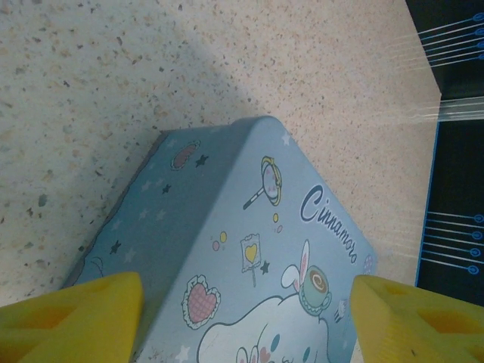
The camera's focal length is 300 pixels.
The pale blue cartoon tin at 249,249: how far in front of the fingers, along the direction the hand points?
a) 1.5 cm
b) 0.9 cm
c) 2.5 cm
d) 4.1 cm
c
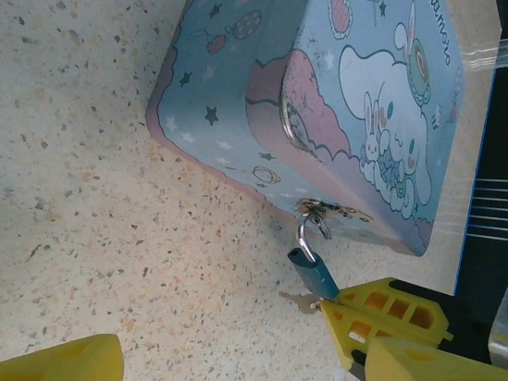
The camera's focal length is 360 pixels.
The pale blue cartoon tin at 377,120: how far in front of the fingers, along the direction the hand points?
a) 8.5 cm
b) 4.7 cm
a
